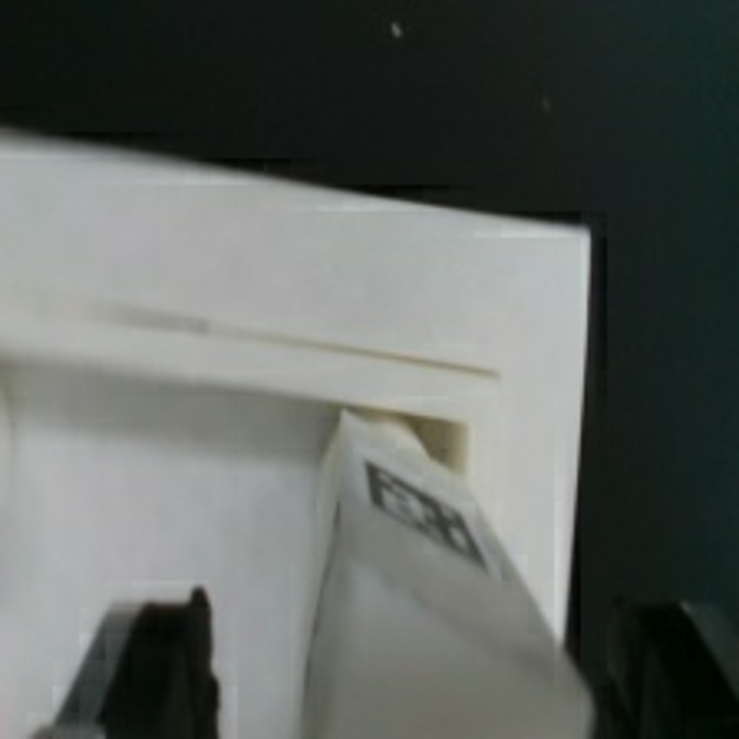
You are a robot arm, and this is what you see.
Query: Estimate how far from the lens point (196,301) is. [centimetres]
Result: about 11.5 centimetres
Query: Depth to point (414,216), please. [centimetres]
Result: about 11.7 centimetres
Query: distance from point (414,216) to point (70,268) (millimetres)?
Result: about 75 millimetres
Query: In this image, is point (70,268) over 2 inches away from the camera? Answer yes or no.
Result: yes
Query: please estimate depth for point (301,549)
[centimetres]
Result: about 14.5 centimetres
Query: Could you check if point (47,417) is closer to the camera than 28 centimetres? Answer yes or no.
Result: yes
